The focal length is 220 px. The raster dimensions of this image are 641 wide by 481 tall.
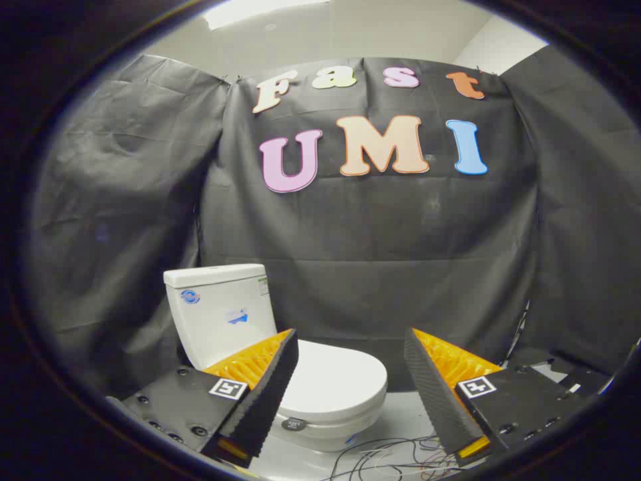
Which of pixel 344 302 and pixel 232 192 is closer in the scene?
pixel 344 302

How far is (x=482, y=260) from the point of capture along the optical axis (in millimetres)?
730

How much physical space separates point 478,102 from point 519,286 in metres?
1.09

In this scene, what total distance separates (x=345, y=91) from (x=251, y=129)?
508 millimetres

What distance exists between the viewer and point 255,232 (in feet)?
3.06

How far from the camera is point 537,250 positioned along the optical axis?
25.36 inches

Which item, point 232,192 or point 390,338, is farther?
point 232,192

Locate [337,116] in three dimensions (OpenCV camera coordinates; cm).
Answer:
(4.8, -62.0, 81.0)

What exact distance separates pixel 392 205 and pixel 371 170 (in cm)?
17.8

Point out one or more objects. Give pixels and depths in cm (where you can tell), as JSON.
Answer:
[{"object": "white tank", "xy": [218, 310], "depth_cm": 56.0}, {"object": "white toilet lid", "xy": [338, 377]}]

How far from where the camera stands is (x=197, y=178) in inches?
35.56

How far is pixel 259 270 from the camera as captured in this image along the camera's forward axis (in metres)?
0.72

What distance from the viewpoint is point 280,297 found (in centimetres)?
89.8

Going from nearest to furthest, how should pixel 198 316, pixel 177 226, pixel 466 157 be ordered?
1. pixel 198 316
2. pixel 466 157
3. pixel 177 226

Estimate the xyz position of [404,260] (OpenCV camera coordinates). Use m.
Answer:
(0.324, 0.087, 0.805)

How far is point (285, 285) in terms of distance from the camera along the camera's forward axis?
897mm

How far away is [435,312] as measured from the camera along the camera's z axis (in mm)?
761

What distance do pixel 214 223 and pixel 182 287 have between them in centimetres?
53.5
